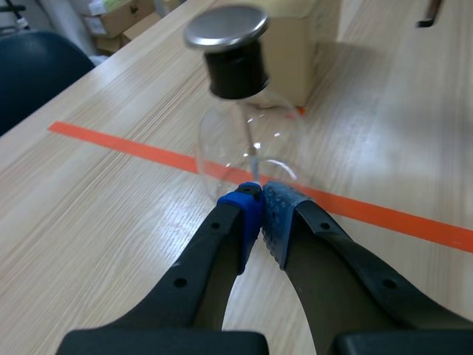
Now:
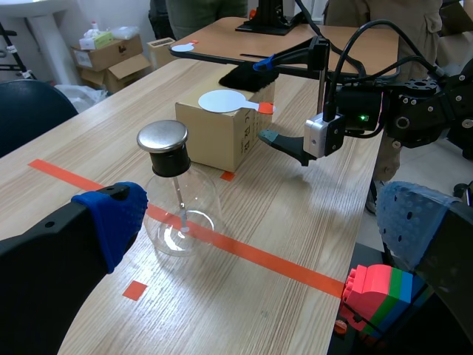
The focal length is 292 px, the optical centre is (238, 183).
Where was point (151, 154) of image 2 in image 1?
[209, 57]
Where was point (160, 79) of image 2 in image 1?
[184, 15]
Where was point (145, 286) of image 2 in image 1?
hidden
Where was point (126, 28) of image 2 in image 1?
out of view
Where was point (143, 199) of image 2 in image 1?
on the gripper
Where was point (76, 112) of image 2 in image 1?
[94, 66]
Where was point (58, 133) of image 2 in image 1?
[76, 90]
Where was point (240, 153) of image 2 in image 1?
[309, 79]
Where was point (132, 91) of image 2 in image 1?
[154, 33]
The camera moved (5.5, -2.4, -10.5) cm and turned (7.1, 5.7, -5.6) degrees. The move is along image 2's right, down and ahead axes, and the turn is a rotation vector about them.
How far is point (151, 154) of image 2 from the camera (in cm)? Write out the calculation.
Same point in image 1: (209, 57)
Lens distortion: small
Corrected for the turn = (209, 57) rotated by (-7.1, -5.7, 5.6) degrees = (192, 93)
Shift in y = 93 - 154 = -61 px
Pixels from centre = 93 - 183 = -90 px
Depth = (focal length * move down - pixels from centre * move ahead) / shift = (292 * (-2.4) - (-90) * (-10.5)) / (-61) = (-700.8 - 945) / (-61) = -1645.8 / (-61) = 27.0 cm
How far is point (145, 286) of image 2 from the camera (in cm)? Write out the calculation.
Same point in image 1: hidden, so can't triangulate
Estimated depth ~ 32.5 cm
